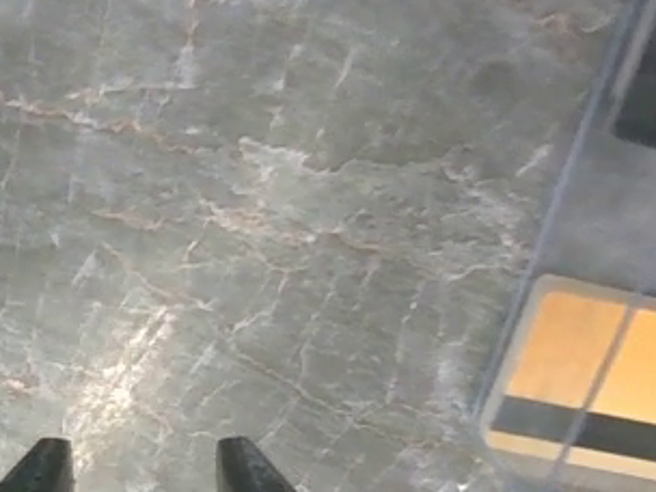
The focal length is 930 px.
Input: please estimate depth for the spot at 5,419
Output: 29.1 centimeters
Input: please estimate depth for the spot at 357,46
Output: 27.5 centimeters
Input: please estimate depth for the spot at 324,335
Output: 29.9 centimeters
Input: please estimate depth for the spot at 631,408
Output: 30.7 centimeters
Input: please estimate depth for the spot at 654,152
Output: 29.8 centimeters
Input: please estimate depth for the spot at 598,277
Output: 30.6 centimeters
